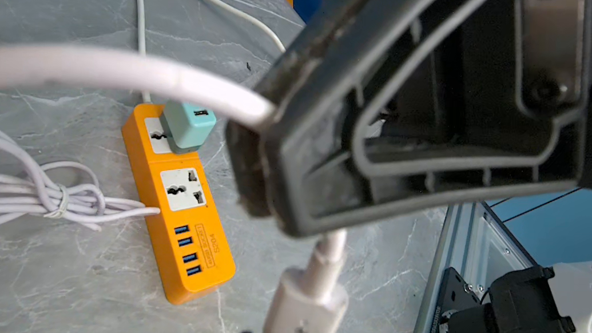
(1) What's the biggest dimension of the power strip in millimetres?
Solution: Approximately 159 mm.
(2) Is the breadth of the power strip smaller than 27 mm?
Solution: no
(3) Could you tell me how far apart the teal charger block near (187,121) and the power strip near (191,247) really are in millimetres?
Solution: That's roughly 93 mm.
